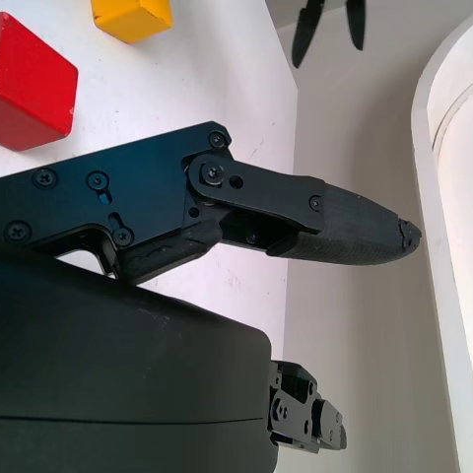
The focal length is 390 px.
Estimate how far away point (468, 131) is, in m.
0.91
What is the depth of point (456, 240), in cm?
78.3
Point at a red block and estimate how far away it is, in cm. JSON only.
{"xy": [7, 83], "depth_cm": 19.1}
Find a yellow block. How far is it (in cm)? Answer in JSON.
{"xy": [131, 18], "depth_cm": 32.1}
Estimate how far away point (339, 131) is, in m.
1.00
